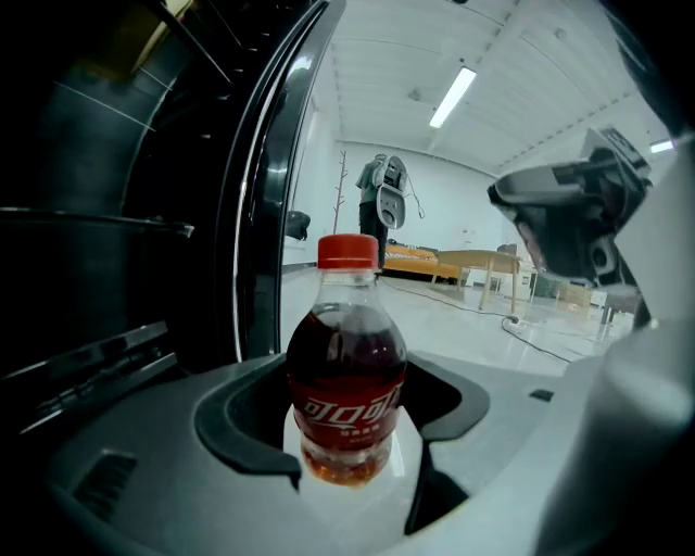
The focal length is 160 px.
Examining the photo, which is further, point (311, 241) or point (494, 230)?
point (494, 230)

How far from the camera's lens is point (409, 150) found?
2839 mm

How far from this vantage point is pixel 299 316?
59.3 centimetres

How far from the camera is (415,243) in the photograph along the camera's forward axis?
312.1 centimetres

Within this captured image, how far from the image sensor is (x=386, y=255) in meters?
2.566

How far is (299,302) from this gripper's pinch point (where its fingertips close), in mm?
694

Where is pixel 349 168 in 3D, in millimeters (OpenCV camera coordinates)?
(55, -2153, 2986)

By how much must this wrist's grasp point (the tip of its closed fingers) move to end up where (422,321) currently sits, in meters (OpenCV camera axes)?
(0.346, 0.166, 0.591)

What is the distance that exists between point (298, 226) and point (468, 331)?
1.712m

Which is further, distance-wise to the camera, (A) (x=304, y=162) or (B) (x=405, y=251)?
(B) (x=405, y=251)

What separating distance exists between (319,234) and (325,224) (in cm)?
39.7

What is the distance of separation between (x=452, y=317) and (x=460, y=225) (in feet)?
10.347

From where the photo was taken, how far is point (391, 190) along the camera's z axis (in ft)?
4.849

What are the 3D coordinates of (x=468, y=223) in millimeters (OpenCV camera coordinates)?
(2637, -1115, 2971)

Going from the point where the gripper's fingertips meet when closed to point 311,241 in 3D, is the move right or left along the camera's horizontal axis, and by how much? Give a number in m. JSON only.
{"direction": "left", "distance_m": 0.536}

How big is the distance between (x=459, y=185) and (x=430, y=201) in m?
0.886

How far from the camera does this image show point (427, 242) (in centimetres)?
309.9

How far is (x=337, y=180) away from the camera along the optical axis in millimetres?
2995

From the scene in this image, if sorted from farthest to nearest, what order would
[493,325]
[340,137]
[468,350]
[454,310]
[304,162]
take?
[340,137]
[304,162]
[454,310]
[493,325]
[468,350]

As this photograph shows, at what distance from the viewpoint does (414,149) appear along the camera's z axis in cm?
280.3

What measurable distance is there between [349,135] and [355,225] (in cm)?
198.2

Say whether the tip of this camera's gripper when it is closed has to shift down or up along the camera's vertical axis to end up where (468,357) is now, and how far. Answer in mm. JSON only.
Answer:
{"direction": "down", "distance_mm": 201}

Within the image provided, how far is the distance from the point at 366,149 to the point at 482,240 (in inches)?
126.37

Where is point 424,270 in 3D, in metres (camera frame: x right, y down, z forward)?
(1.258, -0.060, 2.504)

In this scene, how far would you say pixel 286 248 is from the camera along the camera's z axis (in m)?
1.530

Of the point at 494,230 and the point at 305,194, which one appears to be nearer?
the point at 305,194

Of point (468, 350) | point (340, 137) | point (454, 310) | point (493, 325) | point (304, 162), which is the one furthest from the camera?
point (340, 137)
